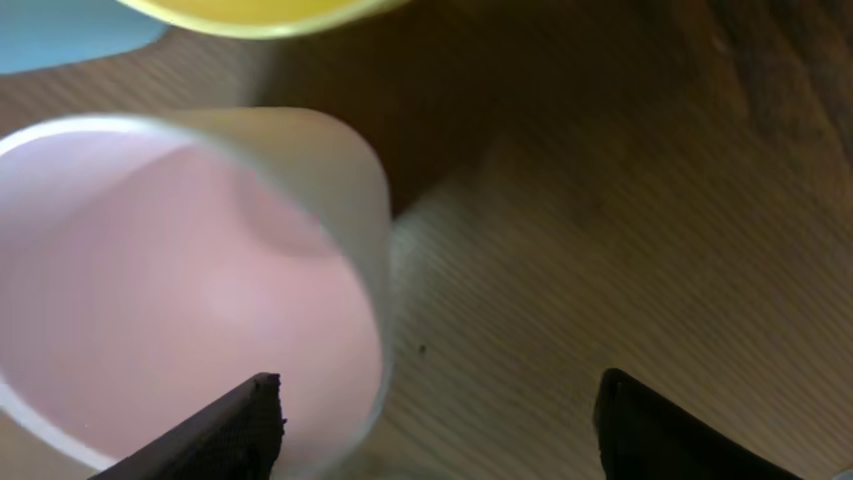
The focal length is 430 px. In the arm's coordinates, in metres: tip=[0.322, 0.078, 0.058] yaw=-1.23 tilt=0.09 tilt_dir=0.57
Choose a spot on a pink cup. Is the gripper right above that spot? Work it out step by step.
Pink cup: at (271, 219)
Going straight down, the gripper lands at: (430, 263)
Offset right in the image: about -0.058 m
Offset up in the image: about 0.016 m
Image right, in the arm's axes = (cos(yaw), sin(yaw)) = (cos(-1.23), sin(-1.23)) = (0.334, -0.942)
Image up, in the arm's axes = (-sin(yaw), cos(yaw)) = (0.942, 0.334)
Move = offset right * image right + offset up * image up = -0.058 * (0.334, -0.942) + 0.016 * (0.942, 0.334) = (-0.004, 0.060) m
New position = tip + move = (0.322, 0.078) + (-0.004, 0.060) = (0.318, 0.138) m
Distance to move = sqrt((-0.004)^2 + 0.060^2) = 0.060 m
Lined up (within 0.02 m)? 0.060 >= 0.02, so no
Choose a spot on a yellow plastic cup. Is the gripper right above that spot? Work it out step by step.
Yellow plastic cup: at (237, 19)
Going straight down, the gripper lands at: (430, 263)
Offset right in the image: about -0.026 m
Offset up in the image: about 0.073 m
Image right, in the arm's axes = (cos(yaw), sin(yaw)) = (cos(-1.23), sin(-1.23)) = (0.334, -0.942)
Image up, in the arm's axes = (-sin(yaw), cos(yaw)) = (0.942, 0.334)
Move = offset right * image right + offset up * image up = -0.026 * (0.334, -0.942) + 0.073 * (0.942, 0.334) = (0.060, 0.049) m
New position = tip + move = (0.322, 0.078) + (0.060, 0.049) = (0.382, 0.127) m
Distance to move = sqrt(0.060^2 + 0.049^2) = 0.077 m
Lined up (within 0.02 m)? 0.077 >= 0.02, so no
